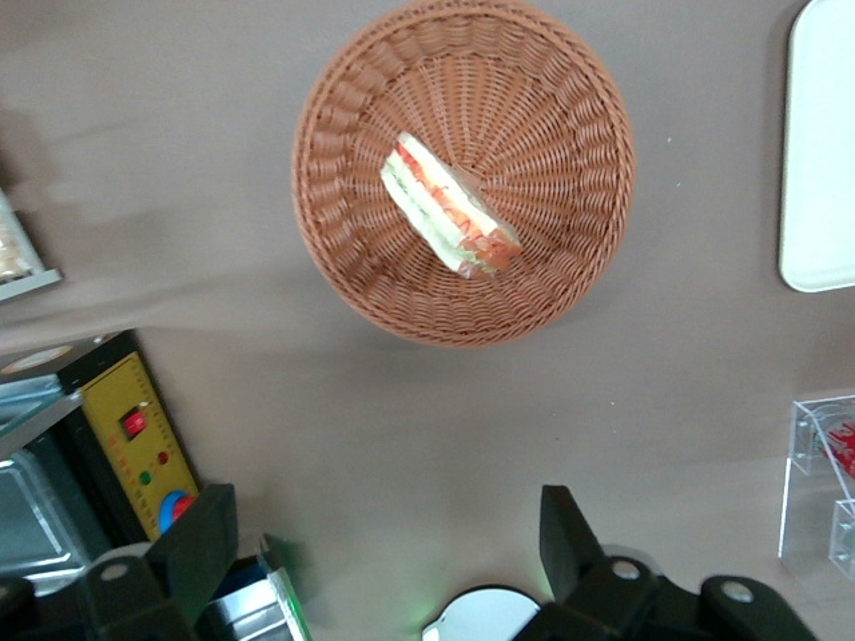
Input: Find the basket. Give the pixel, then the depth in millimetres.
Output: (335,255), 480 mm
Input: Give the sideways, vertical and forward/back distances from the fingertips to the sandwich located at (448,215). (Unit: millimetres) Tell me briefly.
Output: The fingertips need to go 27 mm right, 98 mm up and 255 mm forward.
